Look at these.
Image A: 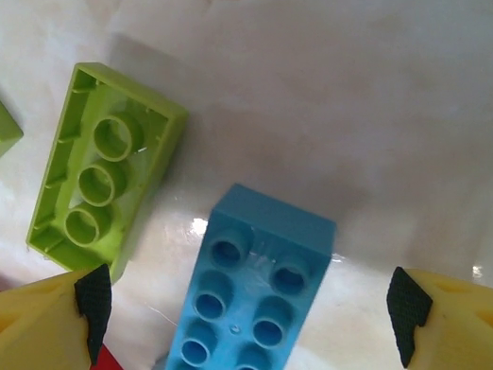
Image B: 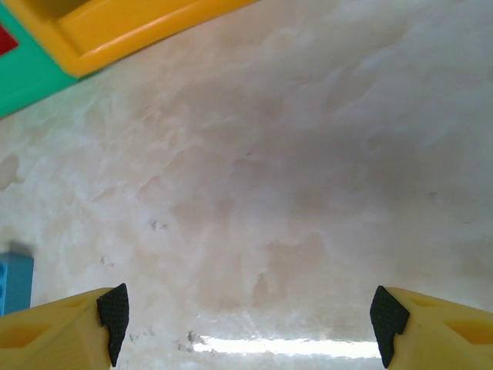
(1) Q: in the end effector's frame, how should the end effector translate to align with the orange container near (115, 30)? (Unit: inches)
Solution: To line the gripper up with the orange container near (115, 30), it should move 2.7 inches to the left and 3.1 inches up.
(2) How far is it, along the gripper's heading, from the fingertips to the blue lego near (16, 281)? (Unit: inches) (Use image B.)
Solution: Depth-wise, along the approach, the blue lego near (16, 281) lies in front of the fingers by 4.2 inches.
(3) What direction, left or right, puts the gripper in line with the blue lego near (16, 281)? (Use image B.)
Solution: The side of the gripper that the blue lego near (16, 281) is on is the left.
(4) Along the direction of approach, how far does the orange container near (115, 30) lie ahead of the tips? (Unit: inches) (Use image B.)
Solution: Measured along the approach axis, the fingertips are short of the orange container near (115, 30) by 4.3 inches.
